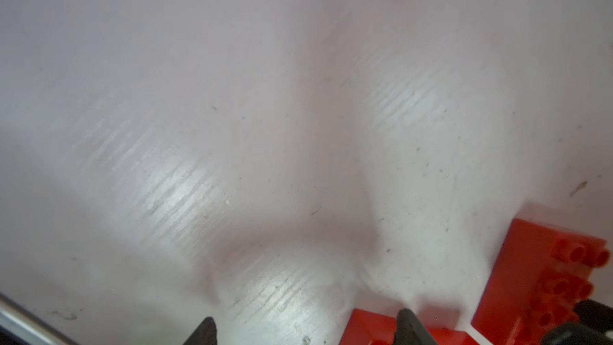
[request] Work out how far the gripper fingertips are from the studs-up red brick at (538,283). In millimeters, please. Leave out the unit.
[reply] 124
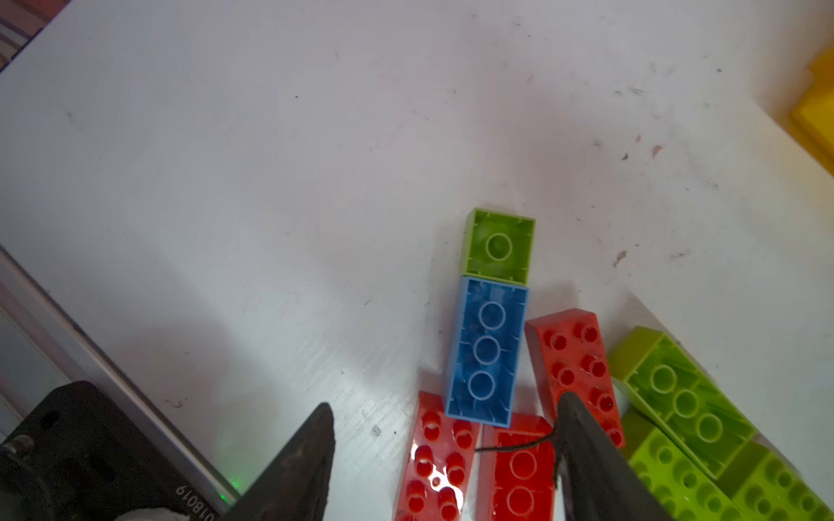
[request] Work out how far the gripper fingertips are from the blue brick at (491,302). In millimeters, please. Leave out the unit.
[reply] 68
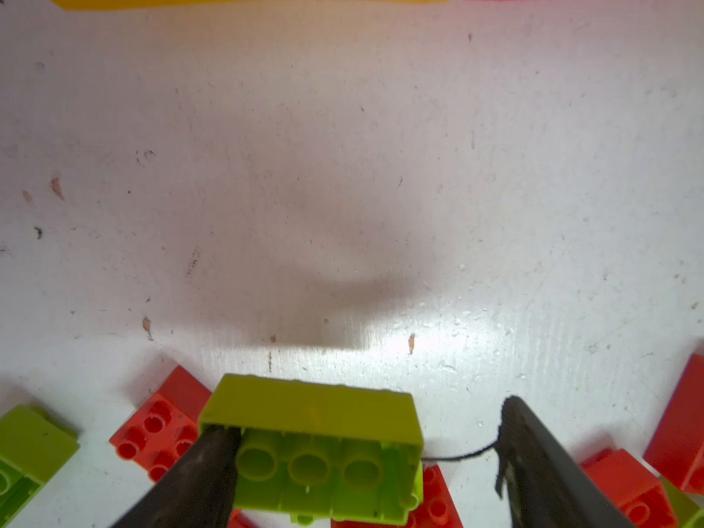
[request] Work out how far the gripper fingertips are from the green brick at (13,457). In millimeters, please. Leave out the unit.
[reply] 138
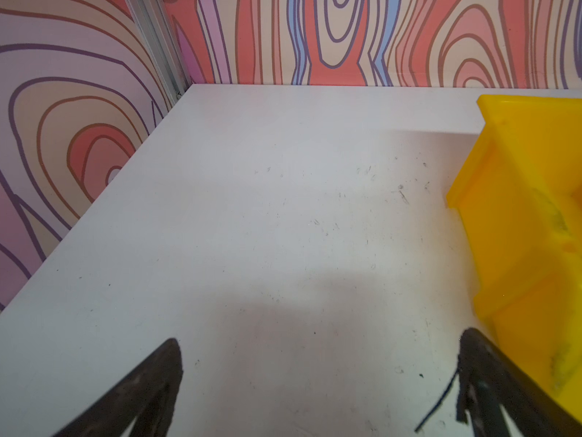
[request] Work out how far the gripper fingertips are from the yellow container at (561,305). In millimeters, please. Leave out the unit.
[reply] 112
